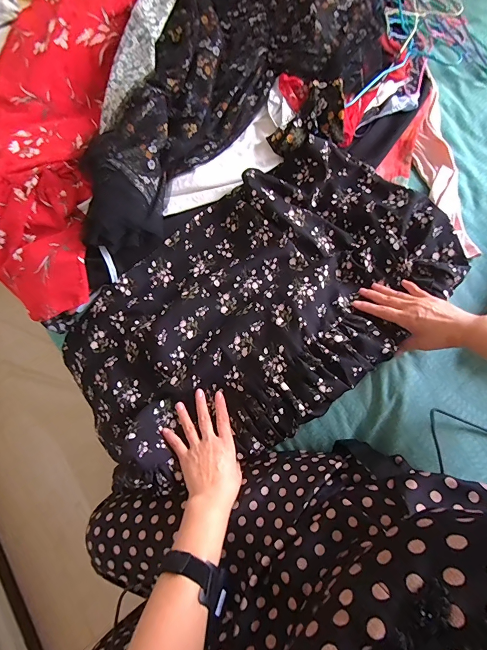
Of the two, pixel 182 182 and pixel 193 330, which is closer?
pixel 193 330

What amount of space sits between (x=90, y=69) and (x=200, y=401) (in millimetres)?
706

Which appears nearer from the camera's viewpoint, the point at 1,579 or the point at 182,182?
the point at 182,182

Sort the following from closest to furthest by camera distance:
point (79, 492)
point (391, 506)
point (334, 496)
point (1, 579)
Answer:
point (391, 506) → point (334, 496) → point (1, 579) → point (79, 492)

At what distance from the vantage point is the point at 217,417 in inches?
20.09

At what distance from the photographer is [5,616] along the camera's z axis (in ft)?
2.673

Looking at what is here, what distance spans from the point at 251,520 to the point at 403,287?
436 millimetres

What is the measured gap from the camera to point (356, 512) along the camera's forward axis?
35.6 cm

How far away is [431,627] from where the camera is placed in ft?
0.629

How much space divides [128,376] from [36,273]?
0.241 m

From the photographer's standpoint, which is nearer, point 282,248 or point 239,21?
point 282,248

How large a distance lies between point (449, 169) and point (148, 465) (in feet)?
2.484

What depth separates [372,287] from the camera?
0.582m

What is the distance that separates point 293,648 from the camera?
0.224m

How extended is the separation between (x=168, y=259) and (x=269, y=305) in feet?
0.719

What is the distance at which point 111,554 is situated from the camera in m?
0.470

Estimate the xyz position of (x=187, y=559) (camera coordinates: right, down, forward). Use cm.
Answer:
(-5.8, 24.3, 34.7)

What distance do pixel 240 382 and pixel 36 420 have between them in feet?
4.281

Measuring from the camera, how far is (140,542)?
45.7 centimetres

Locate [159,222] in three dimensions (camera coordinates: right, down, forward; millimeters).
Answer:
(-154, -188, 612)

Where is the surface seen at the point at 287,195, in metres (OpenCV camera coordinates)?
(0.084, -0.246, 0.637)

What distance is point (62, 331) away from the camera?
622 millimetres

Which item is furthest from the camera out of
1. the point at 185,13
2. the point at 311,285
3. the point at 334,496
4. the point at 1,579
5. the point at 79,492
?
the point at 79,492
